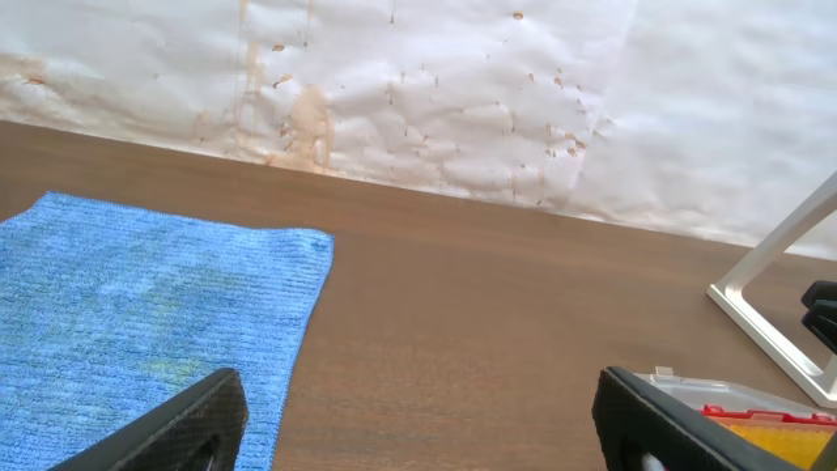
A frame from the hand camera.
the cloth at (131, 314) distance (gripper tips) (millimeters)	294
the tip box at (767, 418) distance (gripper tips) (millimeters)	313
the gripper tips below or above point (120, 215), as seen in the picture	below
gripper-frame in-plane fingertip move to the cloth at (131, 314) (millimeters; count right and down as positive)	(-215, 114)
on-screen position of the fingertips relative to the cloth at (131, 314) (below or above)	below
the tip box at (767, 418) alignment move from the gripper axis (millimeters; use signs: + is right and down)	(230, 159)
